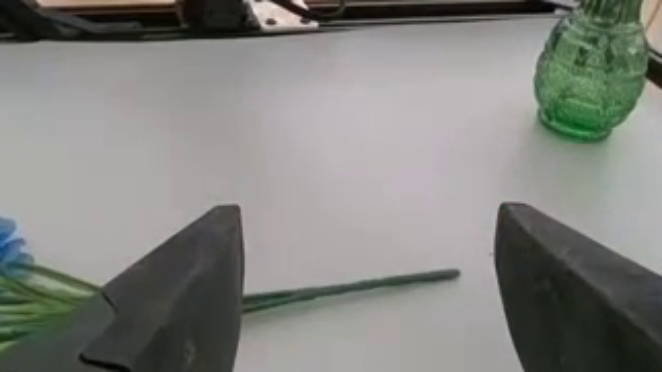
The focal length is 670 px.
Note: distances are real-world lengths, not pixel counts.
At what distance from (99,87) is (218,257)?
0.42m

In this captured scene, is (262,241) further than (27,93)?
No

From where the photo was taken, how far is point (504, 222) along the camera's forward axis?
106mm

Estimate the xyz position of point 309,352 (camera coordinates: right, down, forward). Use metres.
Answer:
(-0.010, 0.075, 0.310)

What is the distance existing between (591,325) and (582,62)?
415mm

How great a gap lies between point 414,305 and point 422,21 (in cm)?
36.2

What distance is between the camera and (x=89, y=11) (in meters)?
0.55

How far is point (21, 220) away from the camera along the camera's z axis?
0.36 meters

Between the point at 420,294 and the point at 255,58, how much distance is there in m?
0.27

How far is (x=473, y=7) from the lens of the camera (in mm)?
661

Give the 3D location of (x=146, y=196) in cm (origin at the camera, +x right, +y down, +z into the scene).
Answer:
(-10.7, 0.6, 38.3)

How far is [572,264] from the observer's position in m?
0.08

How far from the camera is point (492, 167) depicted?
17.61 inches

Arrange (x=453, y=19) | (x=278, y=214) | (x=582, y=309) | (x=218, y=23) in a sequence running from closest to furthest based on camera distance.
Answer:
(x=582, y=309)
(x=278, y=214)
(x=218, y=23)
(x=453, y=19)

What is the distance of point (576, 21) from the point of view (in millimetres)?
459

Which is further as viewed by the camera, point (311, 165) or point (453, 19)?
point (453, 19)

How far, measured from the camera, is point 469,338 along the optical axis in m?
0.33

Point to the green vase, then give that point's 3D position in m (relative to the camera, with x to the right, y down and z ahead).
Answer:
(589, 60), at (0.177, -0.086, 0.455)
